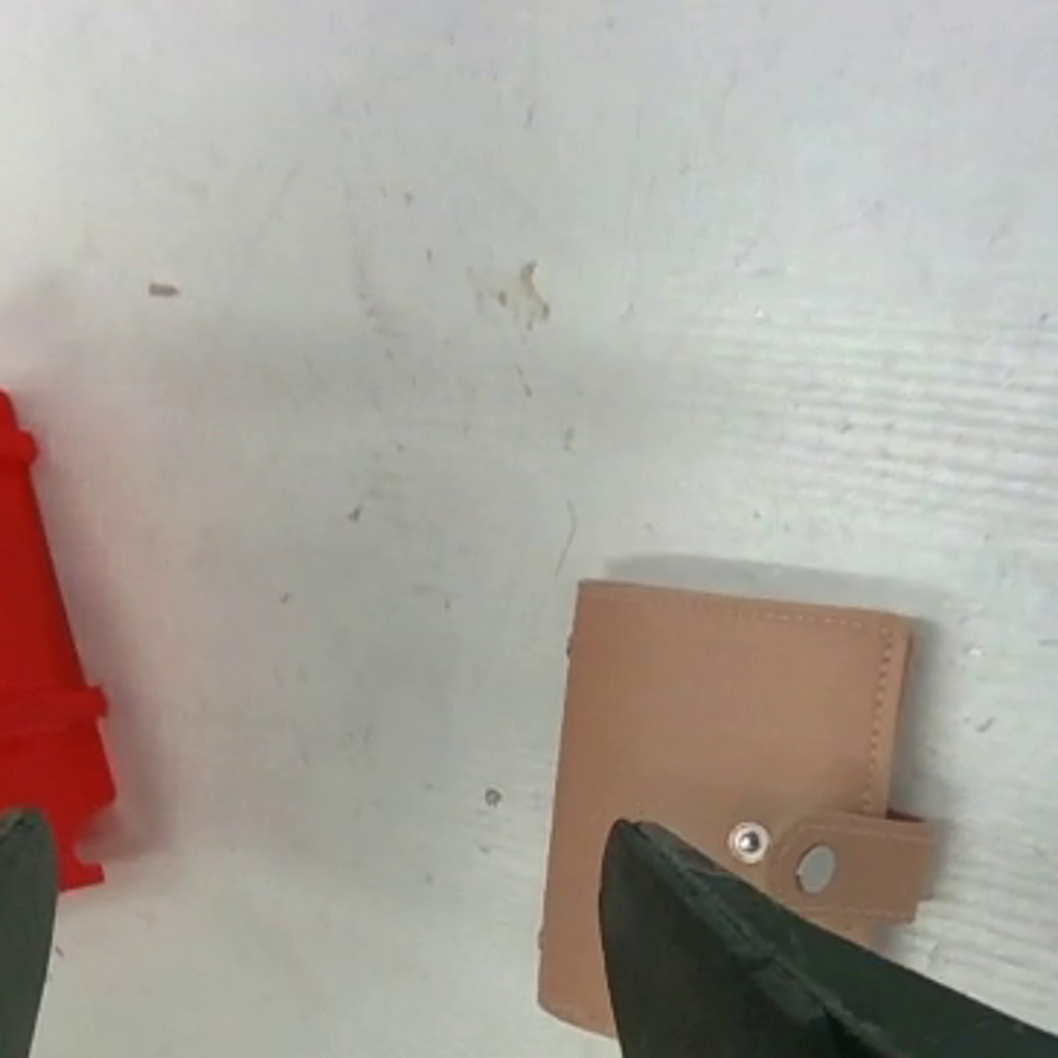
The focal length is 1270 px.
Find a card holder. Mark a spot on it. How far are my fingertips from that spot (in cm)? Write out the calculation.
Where the fingertips would meet: pixel (322, 839), depth: about 14.9 cm
Card holder: pixel (731, 693), depth: about 27.8 cm
Ahead = object depth - fingertip depth = 27.8 - 14.9 = 12.9 cm
Right of the fingertips: about 8.7 cm
Down from the fingertips: about -1.6 cm
Straight-line distance = sqrt(ahead^2 + right^2 + down^2) = sqrt(12.9^2 + 8.7^2 + (-1.6)^2) = 15.6 cm
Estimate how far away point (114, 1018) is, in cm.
42.7
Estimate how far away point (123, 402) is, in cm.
40.0
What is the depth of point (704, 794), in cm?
28.2
